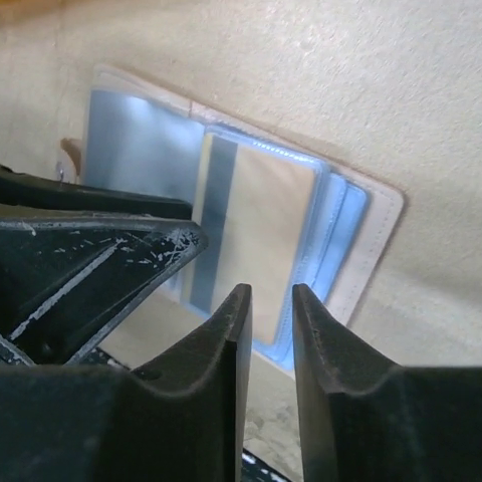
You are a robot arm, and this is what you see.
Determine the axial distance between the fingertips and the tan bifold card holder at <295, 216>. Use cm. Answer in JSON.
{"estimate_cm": 4.8}
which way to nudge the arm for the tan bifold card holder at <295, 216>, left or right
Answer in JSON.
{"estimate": "right"}
